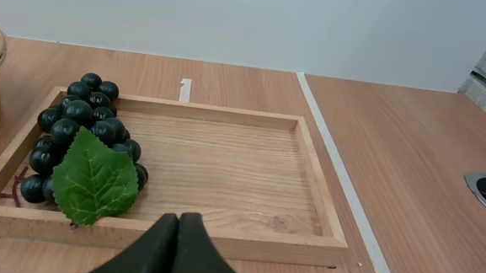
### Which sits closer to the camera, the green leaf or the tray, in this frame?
The green leaf

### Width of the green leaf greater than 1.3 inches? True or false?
True

